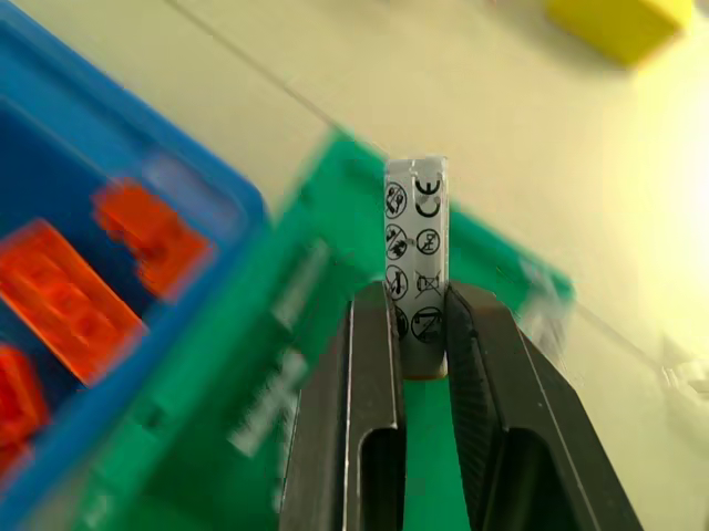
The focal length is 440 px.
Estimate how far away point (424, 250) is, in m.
0.090
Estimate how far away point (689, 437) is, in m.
0.269
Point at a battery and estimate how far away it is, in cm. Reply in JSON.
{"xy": [415, 263], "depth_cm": 9.0}
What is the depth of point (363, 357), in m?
0.067
